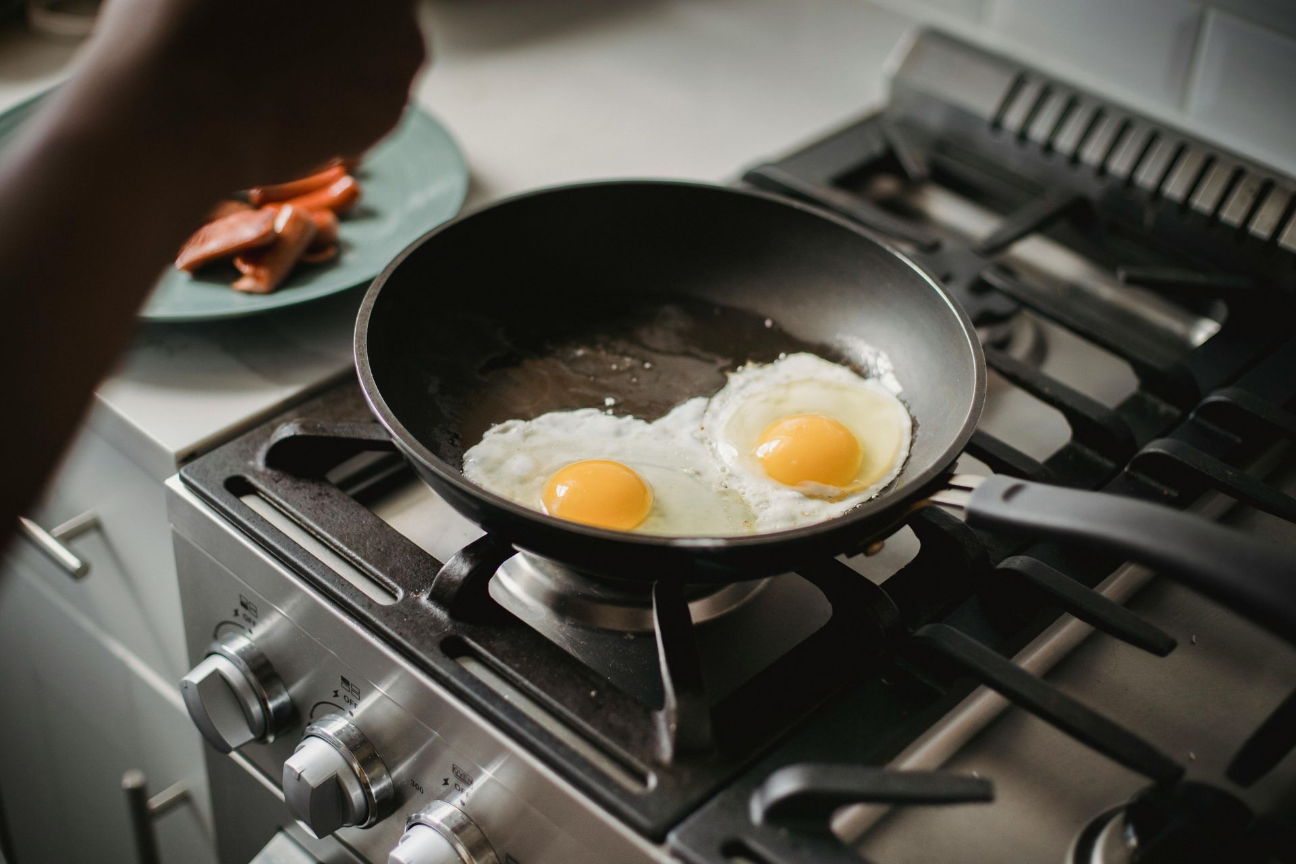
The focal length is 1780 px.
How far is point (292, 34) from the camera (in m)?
0.520
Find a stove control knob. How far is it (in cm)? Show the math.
Position in the image: (336, 779)
Endpoints: (319, 720), (350, 825)
Apparent size = sqrt((350 - 319)^2 + (825 - 720)^2) = 109 px
Actual size ≈ 3.8 cm
Distance = focal length * actual size / apparent size = 1780 * 3.8 / 109 = 62.1 cm
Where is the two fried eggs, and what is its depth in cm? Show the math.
Position in the image: (709, 455)
Endpoints: (468, 478), (911, 432)
Apparent size = sqrt((911 - 468)^2 + (478 - 432)^2) = 445 px
Actual size ≈ 16.2 cm
Distance = focal length * actual size / apparent size = 1780 * 16.2 / 445 = 64.8 cm
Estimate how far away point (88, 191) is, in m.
0.484
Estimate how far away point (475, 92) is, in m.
0.942
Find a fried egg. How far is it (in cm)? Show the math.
Position in the image: (612, 470)
Endpoints: (470, 449), (742, 499)
Apparent size = sqrt((742 - 470)^2 + (499 - 449)^2) = 277 px
Actual size ≈ 10.0 cm
Distance = focal length * actual size / apparent size = 1780 * 10.0 / 277 = 64.3 cm
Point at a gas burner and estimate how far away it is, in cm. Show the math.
Position in the image: (601, 597)
Endpoints: (490, 590), (752, 597)
Apparent size = sqrt((752 - 490)^2 + (597 - 590)^2) = 262 px
Actual size ≈ 9.2 cm
Distance = focal length * actual size / apparent size = 1780 * 9.2 / 262 = 62.5 cm
